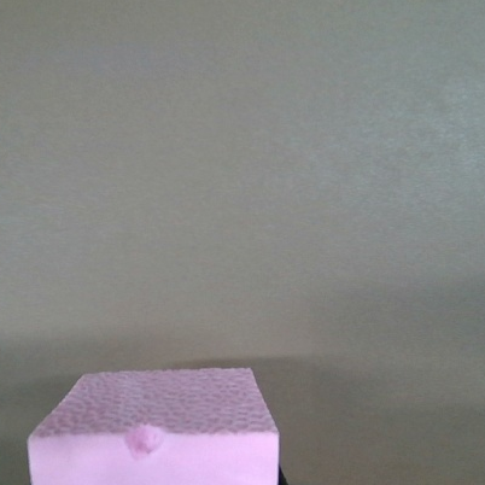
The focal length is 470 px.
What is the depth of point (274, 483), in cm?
11.1
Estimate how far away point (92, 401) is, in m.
0.133
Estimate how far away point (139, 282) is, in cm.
21.6
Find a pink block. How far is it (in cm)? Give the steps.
Pixel: (150, 462)
Endpoints: (30, 470), (276, 470)
Span in the image = 276 - 30 = 246 px
Actual span ≈ 5.8 cm
Distance = focal length × actual span / span in the image = 470 × 5.8 / 246 = 11.1 cm
